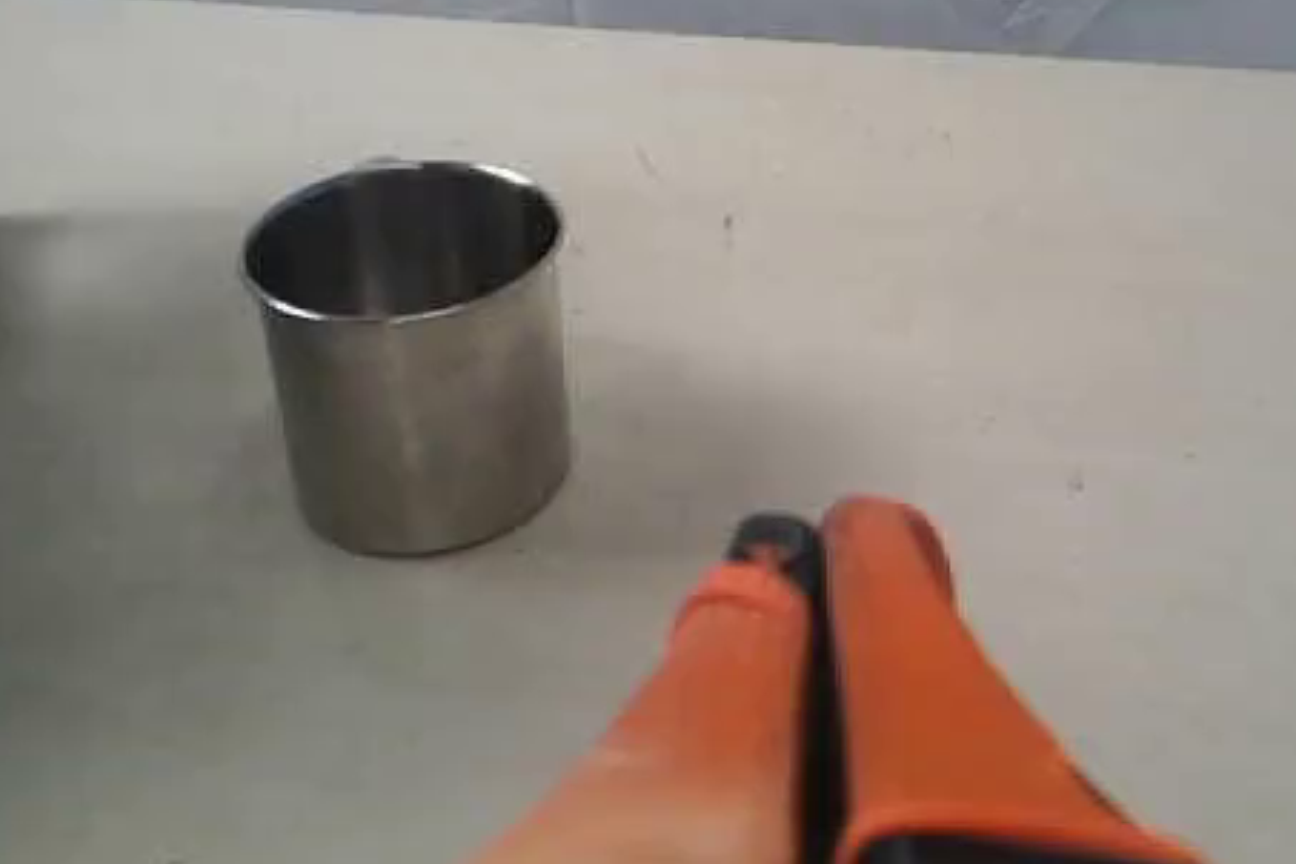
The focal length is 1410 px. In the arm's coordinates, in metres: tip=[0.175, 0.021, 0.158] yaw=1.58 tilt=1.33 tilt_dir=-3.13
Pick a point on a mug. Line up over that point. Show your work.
Mug: at (413, 356)
Spot straight below the gripper: below the image
Gap right in the image ≈ -0.102 m
Gap up in the image ≈ 0.198 m
Image right, in the arm's axes = (cos(yaw), sin(yaw)) = (cos(1.58), sin(1.58)) = (-0.009, 1.000)
Image up, in the arm's axes = (-sin(yaw), cos(yaw)) = (-1.000, -0.009)
Move = gap right × image right + gap up × image up = -0.102 × (-0.009, 1.000) + 0.198 × (-1.000, -0.009) = (-0.197, -0.104) m
New position = tip + move = (0.175, 0.021) + (-0.197, -0.104) = (-0.022, -0.083) m
Length of the move = √((-0.197)² + (-0.104)²) = 0.223 m
Lined up before moving (within 0.02 m)? 0.223 ≥ 0.02, so no
